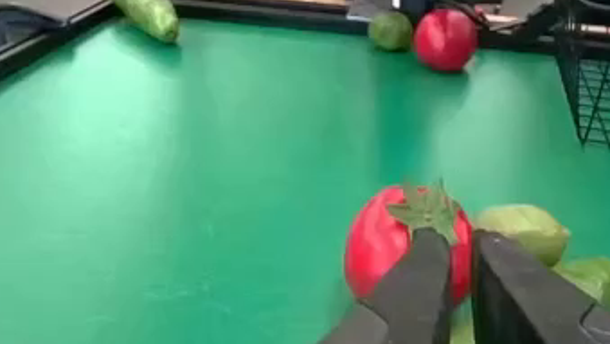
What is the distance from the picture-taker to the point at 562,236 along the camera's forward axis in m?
0.300

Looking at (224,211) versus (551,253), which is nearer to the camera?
(551,253)

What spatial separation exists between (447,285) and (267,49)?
25.13 inches

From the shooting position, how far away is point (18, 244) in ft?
1.187

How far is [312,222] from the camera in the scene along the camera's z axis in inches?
14.95

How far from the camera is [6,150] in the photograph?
0.467m

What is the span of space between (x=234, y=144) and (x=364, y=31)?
346 mm

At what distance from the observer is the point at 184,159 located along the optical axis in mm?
456

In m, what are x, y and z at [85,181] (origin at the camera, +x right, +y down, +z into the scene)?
(-0.145, 0.005, 0.424)

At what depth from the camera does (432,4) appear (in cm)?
70.4

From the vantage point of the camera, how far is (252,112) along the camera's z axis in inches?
21.34

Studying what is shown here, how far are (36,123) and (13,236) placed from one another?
0.557 ft

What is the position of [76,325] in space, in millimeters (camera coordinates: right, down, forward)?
(-108, 73, 306)

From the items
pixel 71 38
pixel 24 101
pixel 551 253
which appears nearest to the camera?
pixel 551 253

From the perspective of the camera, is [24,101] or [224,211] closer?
[224,211]

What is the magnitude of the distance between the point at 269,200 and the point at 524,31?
49.4 centimetres

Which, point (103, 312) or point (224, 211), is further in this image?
point (224, 211)

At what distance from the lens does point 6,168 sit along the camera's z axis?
43.9 centimetres

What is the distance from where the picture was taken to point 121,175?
0.433 meters

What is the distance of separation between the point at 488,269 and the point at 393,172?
364mm

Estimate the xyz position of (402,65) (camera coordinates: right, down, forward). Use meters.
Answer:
(0.113, -0.123, 0.662)

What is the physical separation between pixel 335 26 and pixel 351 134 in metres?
0.308

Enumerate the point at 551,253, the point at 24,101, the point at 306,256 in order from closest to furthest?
1. the point at 551,253
2. the point at 306,256
3. the point at 24,101
